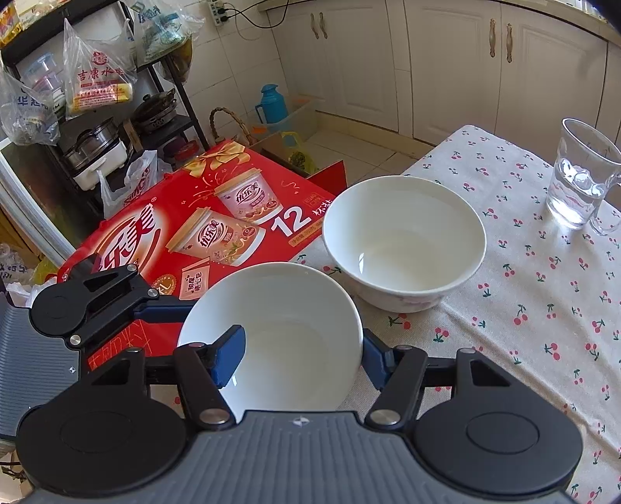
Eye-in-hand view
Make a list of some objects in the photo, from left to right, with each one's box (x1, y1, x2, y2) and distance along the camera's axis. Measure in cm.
- red cardboard box: [58, 142, 333, 369]; 36.8 cm
- metal cooking pot: [64, 118, 118, 170]; 76.6 cm
- white plastic bag: [97, 151, 172, 219]; 79.2 cm
- metal cooking pot: [131, 88, 176, 123]; 97.5 cm
- metal cooking pot: [136, 100, 177, 133]; 104.2 cm
- black metal shelf: [140, 114, 193, 150]; 104.3 cm
- clear plastic bin: [250, 96, 317, 142]; 141.9 cm
- blue thermos jug: [255, 84, 288, 123]; 130.9 cm
- white cabinet: [273, 0, 398, 131]; 108.8 cm
- white cabinet: [405, 0, 501, 145]; 67.8 cm

